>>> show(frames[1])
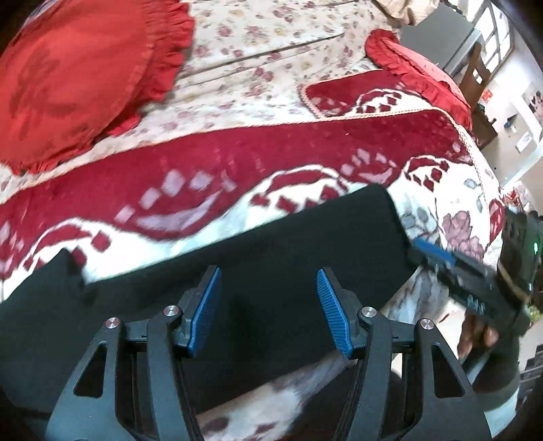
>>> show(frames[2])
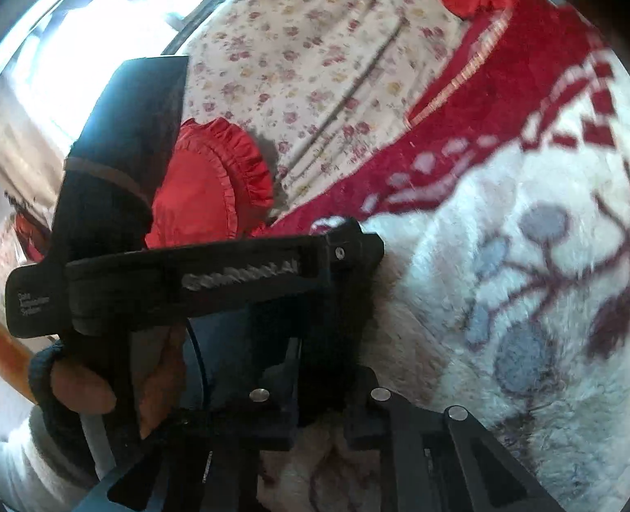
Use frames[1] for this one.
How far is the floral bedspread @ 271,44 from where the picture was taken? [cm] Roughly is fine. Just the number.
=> 30
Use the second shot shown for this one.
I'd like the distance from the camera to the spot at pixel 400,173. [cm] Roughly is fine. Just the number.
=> 19
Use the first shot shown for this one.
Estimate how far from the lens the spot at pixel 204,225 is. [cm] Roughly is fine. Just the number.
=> 17
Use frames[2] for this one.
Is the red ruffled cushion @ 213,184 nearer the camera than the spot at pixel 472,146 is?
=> No
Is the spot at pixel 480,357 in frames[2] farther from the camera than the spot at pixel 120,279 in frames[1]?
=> No
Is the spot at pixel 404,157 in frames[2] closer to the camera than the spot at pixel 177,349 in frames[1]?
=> No
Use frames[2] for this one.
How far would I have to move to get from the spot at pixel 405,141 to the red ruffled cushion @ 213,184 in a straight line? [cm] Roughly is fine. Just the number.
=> 34
